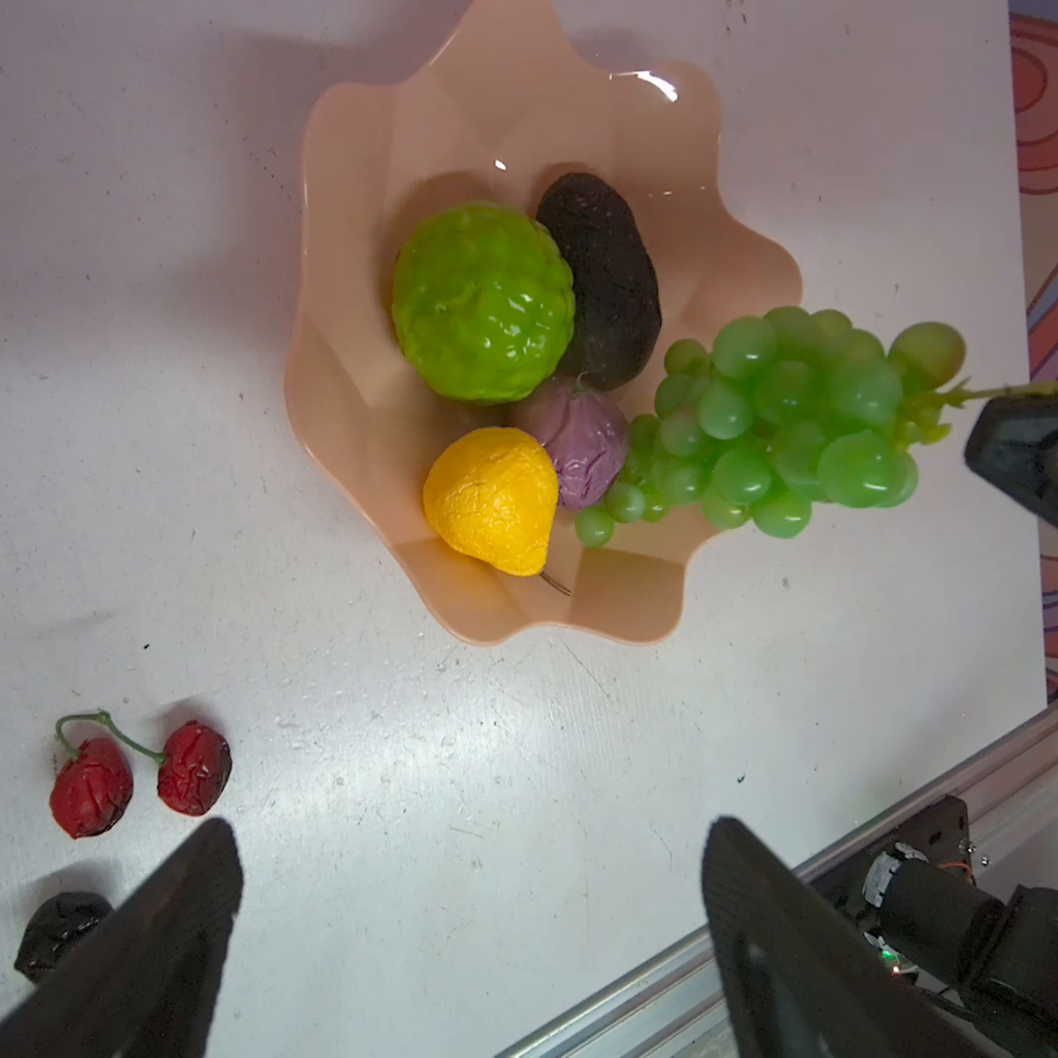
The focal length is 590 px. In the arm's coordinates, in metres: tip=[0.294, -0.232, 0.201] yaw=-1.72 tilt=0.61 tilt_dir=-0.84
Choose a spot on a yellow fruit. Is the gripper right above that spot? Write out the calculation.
Yellow fruit: pixel (494, 499)
Where the gripper would land: (287, 639)
Error right in the picture: about 0.066 m
Error up in the picture: about 0.058 m
Picture right, in the arm's axes = (cos(yaw), sin(yaw)) = (cos(-1.72), sin(-1.72)) = (-0.149, -0.989)
Picture up, in the arm's axes = (-sin(yaw), cos(yaw)) = (0.989, -0.149)
Move = error right * picture right + error up * picture up = 0.066 * (-0.149, -0.989) + 0.058 * (0.989, -0.149) = (0.048, -0.074) m
Target = tip + move = (0.294, -0.232) + (0.048, -0.074) = (0.342, -0.306) m
Length of the move = sqrt(0.048^2 + (-0.074)^2) = 0.088 m
Lined up (within 0.02 m)? 0.088 >= 0.02, so no
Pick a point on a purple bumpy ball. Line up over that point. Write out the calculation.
Purple bumpy ball: pixel (580, 443)
Where the gripper would land: (287, 639)
Error right in the picture: about 0.112 m
Error up in the picture: about 0.081 m
Picture right, in the arm's axes = (cos(yaw), sin(yaw)) = (cos(-1.72), sin(-1.72)) = (-0.149, -0.989)
Picture up, in the arm's axes = (-sin(yaw), cos(yaw)) = (0.989, -0.149)
Move = error right * picture right + error up * picture up = 0.112 * (-0.149, -0.989) + 0.081 * (0.989, -0.149) = (0.063, -0.123) m
Target = tip + move = (0.294, -0.232) + (0.063, -0.123) = (0.357, -0.355) m
Length of the move = sqrt(0.063^2 + (-0.123)^2) = 0.138 m
Lined up to begin with (within 0.02 m)? 0.138 >= 0.02, so no
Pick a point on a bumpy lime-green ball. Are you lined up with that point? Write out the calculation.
Bumpy lime-green ball: pixel (483, 302)
Where the gripper would land: (287, 639)
Error right in the picture: about 0.060 m
Error up in the picture: about 0.126 m
Picture right, in the arm's axes = (cos(yaw), sin(yaw)) = (cos(-1.72), sin(-1.72)) = (-0.149, -0.989)
Picture up, in the arm's axes = (-sin(yaw), cos(yaw)) = (0.989, -0.149)
Move = error right * picture right + error up * picture up = 0.060 * (-0.149, -0.989) + 0.126 * (0.989, -0.149) = (0.116, -0.078) m
Target = tip + move = (0.294, -0.232) + (0.116, -0.078) = (0.410, -0.310) m
Length of the move = sqrt(0.116^2 + (-0.078)^2) = 0.140 m
Lined up (within 0.02 m)? 0.140 >= 0.02, so no
